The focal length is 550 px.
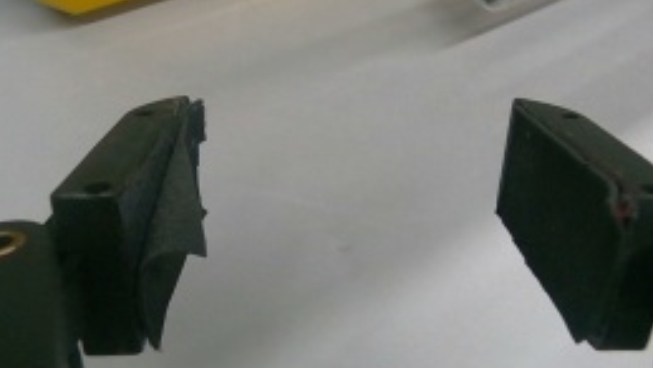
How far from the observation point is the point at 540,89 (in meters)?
0.225

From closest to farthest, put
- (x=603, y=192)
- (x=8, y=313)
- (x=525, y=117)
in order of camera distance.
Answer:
(x=8, y=313) → (x=603, y=192) → (x=525, y=117)

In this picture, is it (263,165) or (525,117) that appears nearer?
(525,117)

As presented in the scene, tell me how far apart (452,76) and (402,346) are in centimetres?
11.4

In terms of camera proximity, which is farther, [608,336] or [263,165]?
[263,165]

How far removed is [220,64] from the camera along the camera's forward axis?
8.19 inches

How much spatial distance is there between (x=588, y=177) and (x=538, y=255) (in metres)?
0.021

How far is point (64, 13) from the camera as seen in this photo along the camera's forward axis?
0.693 feet

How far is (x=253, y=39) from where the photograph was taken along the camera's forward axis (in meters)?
0.218

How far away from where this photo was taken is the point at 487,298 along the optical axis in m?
0.172

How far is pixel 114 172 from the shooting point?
0.267 feet

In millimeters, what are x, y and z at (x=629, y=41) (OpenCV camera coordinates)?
(139, -66, 250)

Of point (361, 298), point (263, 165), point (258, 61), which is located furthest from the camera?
point (258, 61)

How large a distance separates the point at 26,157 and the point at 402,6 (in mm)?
162

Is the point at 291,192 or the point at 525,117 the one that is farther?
the point at 291,192

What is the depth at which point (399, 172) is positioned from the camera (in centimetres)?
19.3

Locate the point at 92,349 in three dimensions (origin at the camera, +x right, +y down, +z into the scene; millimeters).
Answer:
(-35, 25, 82)

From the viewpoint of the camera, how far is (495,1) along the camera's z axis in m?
0.206

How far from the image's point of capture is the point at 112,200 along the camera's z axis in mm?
75

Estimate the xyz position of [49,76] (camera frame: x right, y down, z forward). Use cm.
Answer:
(-9.9, -3.8, 19.4)

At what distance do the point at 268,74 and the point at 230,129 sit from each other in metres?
0.031

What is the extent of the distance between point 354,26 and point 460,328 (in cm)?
13.1

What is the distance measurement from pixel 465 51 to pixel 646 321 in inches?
6.59
